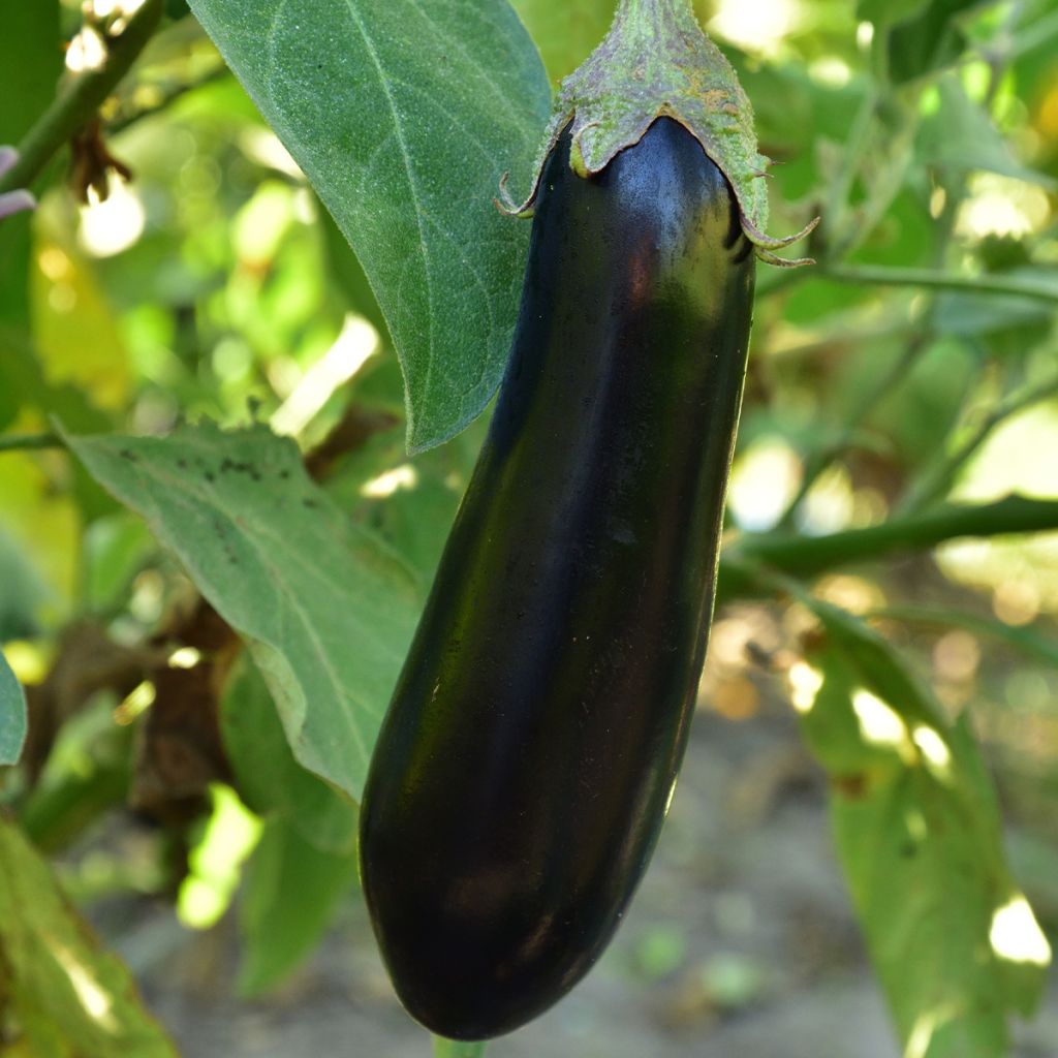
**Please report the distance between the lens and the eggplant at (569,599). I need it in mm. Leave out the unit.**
437

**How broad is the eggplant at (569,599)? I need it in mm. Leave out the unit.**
53

